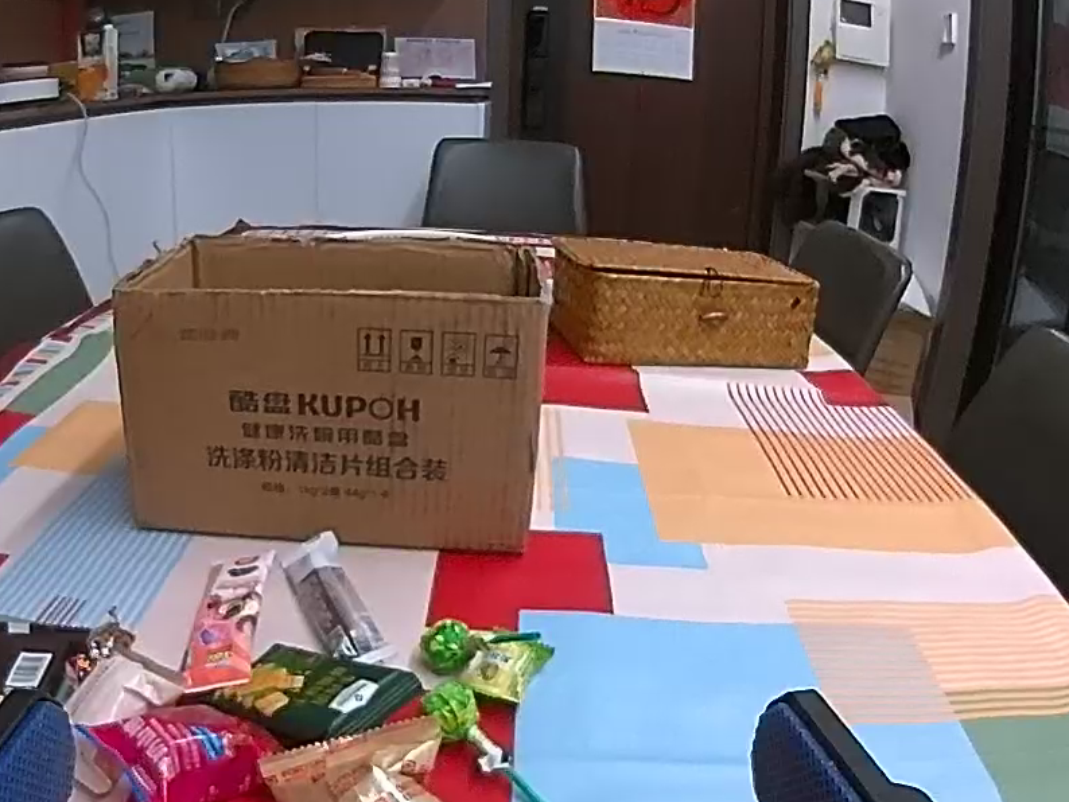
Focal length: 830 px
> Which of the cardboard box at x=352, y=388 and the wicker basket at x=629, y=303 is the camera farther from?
the wicker basket
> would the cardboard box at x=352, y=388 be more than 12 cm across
yes
